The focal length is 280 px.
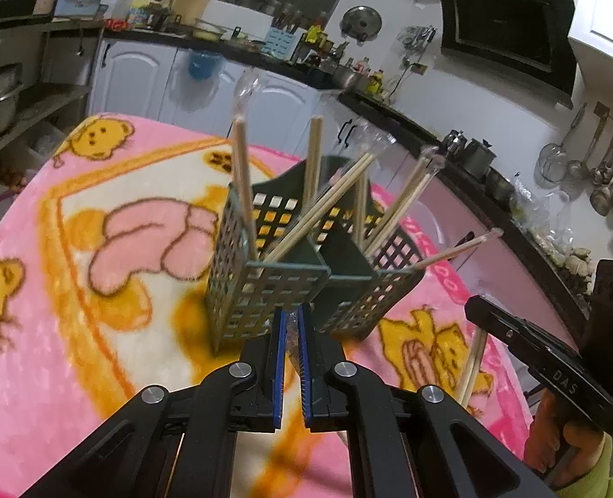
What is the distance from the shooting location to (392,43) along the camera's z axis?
1648 mm

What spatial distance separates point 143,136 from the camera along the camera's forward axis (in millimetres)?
433

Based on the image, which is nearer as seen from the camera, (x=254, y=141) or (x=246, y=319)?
(x=246, y=319)

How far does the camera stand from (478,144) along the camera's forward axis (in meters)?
0.964

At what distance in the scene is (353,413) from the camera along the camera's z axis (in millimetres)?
64

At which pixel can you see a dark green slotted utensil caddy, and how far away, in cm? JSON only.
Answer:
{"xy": [269, 279], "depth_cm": 17.8}

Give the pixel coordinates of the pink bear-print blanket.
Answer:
(39, 306)

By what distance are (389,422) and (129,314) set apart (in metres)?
0.226

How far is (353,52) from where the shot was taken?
167.4cm

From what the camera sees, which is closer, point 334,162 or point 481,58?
point 334,162

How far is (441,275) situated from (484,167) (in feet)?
2.642

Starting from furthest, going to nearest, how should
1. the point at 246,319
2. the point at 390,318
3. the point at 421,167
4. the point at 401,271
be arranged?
the point at 390,318, the point at 421,167, the point at 401,271, the point at 246,319

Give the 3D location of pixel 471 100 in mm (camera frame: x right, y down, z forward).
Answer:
(889, -782, 1140)

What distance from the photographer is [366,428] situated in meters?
0.055

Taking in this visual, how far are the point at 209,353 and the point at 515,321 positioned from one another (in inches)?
9.42

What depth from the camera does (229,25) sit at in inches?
53.10

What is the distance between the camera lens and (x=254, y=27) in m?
1.412

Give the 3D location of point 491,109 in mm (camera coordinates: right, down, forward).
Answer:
(930, -683, 1032)

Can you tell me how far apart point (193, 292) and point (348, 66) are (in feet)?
6.678
